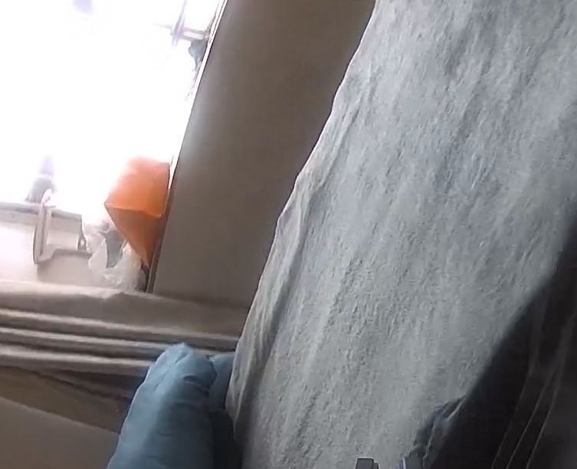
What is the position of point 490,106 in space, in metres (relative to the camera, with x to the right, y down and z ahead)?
(0.107, -0.073, 0.298)

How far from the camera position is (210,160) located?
135.0 cm

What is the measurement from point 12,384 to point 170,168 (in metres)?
0.691

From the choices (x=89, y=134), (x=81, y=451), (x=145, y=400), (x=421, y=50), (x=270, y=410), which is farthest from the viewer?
(x=89, y=134)

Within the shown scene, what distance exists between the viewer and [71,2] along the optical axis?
1.791 metres

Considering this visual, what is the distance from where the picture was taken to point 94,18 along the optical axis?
182.5 centimetres

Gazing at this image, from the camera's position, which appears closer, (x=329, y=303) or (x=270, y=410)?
(x=329, y=303)

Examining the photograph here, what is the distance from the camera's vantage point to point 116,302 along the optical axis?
144.9 centimetres

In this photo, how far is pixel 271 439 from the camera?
0.551 metres

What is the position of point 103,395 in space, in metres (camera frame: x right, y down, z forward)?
(-0.473, 0.378, 1.349)

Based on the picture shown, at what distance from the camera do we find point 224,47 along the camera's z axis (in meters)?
1.228

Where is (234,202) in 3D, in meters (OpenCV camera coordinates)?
(-0.132, -0.078, 1.392)

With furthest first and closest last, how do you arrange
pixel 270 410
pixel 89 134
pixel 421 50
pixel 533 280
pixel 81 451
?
pixel 89 134, pixel 81 451, pixel 270 410, pixel 421 50, pixel 533 280

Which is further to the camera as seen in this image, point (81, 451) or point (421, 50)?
point (81, 451)

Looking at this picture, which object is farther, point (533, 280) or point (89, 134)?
point (89, 134)

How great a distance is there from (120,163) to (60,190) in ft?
2.303

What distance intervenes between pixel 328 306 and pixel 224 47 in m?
0.907

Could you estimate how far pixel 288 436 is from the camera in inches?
19.83

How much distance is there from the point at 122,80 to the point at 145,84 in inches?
3.52

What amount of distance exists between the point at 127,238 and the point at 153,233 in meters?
0.092

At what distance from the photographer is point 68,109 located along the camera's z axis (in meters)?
1.983

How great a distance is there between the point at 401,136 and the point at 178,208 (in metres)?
1.059

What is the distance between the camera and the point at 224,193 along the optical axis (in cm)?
138.5
